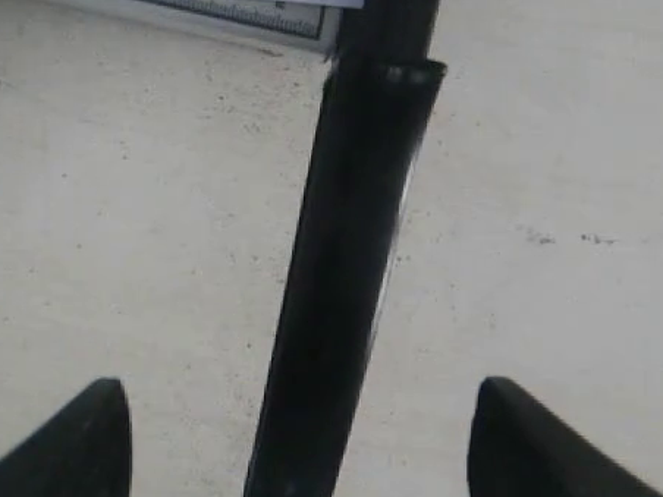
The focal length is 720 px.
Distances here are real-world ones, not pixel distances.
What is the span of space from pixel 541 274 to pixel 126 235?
120mm

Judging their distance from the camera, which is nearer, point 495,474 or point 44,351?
point 495,474

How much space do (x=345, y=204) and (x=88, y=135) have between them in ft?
0.32

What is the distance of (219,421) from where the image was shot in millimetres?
216

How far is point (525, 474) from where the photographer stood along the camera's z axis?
9.7cm

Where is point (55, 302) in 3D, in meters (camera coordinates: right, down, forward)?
(-0.080, 0.016, 0.208)

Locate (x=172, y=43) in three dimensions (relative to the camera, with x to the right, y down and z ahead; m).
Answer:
(-0.044, -0.057, 0.197)

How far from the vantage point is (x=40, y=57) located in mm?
197

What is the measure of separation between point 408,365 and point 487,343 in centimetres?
2.4

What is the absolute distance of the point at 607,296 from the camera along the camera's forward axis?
214 mm

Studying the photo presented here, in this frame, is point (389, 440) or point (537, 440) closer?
point (537, 440)

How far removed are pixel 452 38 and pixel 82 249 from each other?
12.0 centimetres

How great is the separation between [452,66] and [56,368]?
0.471ft

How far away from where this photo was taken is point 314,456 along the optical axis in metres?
0.15

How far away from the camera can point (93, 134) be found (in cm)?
20.1

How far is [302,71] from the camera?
0.20 metres

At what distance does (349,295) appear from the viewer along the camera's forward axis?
14.0cm

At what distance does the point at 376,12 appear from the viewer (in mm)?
136

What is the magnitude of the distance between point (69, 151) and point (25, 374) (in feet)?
0.22

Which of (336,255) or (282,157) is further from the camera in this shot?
(282,157)

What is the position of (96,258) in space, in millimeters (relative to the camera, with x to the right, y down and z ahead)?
(-68, 3, 207)

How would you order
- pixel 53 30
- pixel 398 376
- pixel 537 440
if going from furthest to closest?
pixel 398 376
pixel 53 30
pixel 537 440

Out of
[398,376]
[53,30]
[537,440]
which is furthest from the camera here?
[398,376]
